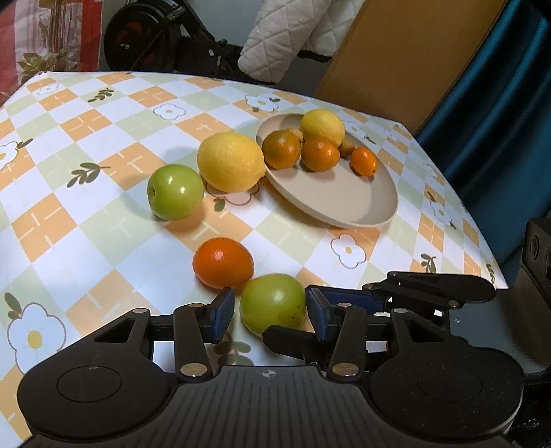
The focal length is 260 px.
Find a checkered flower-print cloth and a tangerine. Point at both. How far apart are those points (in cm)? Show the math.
Checkered flower-print cloth: at (86, 121), depth ~ 23.8 cm
Tangerine: at (222, 263), depth ~ 16.7 cm
Difference across the image ~ 25.3 cm
Depth difference = 23.8 - 16.7 = 7.1 cm
Distance = sqrt(difference across the image**2 + depth difference**2) = sqrt(25.3**2 + 7.1**2) = 26.3 cm
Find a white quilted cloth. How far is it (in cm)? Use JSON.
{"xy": [293, 34], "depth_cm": 59.0}
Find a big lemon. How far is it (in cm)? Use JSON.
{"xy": [230, 162], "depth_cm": 20.7}
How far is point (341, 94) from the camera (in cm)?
60.9
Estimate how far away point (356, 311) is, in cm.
10.2
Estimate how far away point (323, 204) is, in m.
0.276
